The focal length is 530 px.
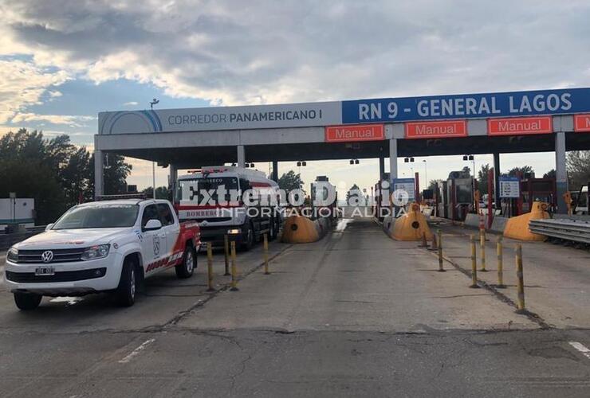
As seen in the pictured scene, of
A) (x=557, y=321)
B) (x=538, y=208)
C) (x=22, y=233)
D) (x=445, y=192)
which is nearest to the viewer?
(x=557, y=321)

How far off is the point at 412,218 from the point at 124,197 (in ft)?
41.6

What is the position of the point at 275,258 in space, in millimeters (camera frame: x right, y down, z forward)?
(-593, 1804, 16000)

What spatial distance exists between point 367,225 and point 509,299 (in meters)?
25.3

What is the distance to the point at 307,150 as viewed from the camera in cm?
3553

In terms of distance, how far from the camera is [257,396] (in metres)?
4.66

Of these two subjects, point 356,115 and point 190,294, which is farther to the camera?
point 356,115

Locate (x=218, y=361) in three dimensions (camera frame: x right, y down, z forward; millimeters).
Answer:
(-816, 1748, 5648)

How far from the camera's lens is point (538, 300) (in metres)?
8.52

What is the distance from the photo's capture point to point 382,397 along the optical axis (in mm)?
4566

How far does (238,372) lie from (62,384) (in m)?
1.68

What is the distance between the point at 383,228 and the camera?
27484 millimetres

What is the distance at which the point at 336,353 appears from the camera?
5.83 metres

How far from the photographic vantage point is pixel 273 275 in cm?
1209

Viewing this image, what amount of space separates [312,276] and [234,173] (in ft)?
24.6

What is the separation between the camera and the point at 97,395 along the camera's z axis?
4746 mm

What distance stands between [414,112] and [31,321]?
22.5 m

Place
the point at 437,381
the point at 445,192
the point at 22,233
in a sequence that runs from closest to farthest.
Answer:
the point at 437,381 → the point at 22,233 → the point at 445,192

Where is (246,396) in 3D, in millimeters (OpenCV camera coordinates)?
(-427, 1746, 4660)

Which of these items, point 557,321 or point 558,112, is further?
point 558,112

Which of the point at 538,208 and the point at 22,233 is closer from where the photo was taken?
the point at 538,208

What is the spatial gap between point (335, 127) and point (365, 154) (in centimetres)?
1207

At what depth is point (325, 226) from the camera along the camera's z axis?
89.4ft
